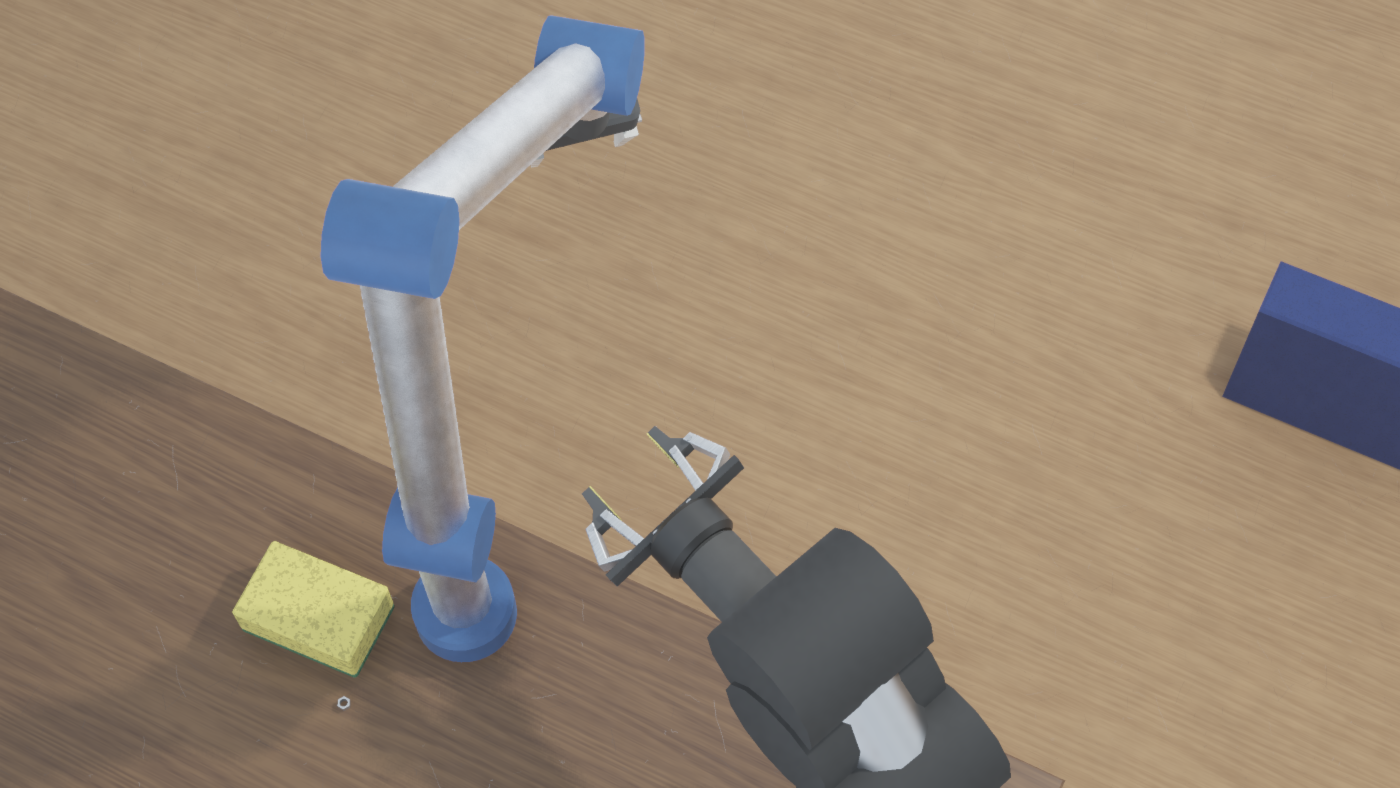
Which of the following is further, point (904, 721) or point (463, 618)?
point (463, 618)

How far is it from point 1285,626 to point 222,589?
52.97 inches

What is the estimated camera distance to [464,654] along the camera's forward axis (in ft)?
5.724

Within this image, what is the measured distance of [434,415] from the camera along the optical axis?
146.9 centimetres

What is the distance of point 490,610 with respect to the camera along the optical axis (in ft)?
5.734

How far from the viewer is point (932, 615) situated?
2568 millimetres

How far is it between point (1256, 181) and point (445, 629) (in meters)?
1.537

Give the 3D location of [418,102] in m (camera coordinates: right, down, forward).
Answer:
(-0.390, -0.403, 2.934)

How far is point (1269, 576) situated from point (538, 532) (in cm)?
89.6

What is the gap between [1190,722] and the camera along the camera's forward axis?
2.498m

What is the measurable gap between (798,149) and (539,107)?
142.7cm

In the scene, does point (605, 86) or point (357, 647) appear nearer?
point (605, 86)

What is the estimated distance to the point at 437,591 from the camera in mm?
1675

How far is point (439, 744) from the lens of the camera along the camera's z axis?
1732 millimetres

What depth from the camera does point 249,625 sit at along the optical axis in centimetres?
175.5

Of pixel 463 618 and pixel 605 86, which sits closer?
pixel 605 86

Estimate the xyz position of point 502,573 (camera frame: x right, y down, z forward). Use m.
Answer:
(-0.164, 0.149, 1.765)
